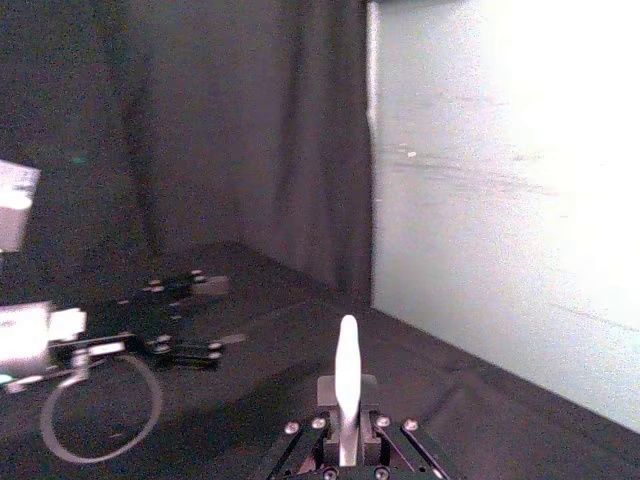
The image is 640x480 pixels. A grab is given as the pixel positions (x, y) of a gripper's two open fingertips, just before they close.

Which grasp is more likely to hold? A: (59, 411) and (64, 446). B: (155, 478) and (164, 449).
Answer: A

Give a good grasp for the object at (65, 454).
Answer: [[66, 439], [84, 411]]

